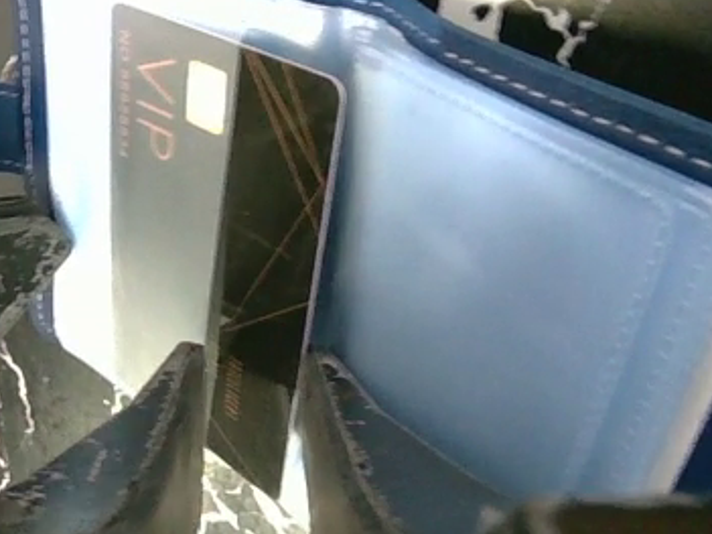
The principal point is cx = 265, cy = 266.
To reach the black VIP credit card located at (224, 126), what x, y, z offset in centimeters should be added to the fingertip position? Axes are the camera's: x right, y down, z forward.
-0.5, -4.2, -1.8

